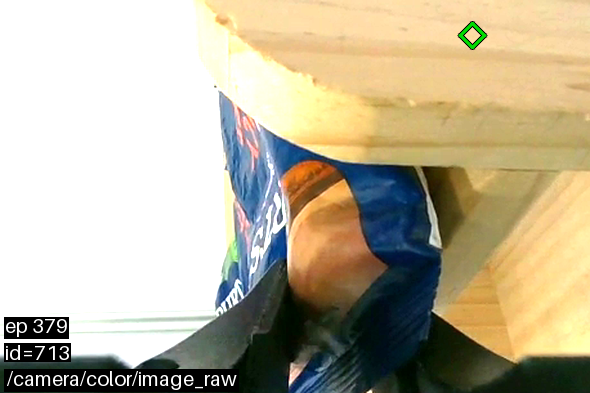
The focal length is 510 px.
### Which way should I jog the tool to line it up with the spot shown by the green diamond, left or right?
Right.

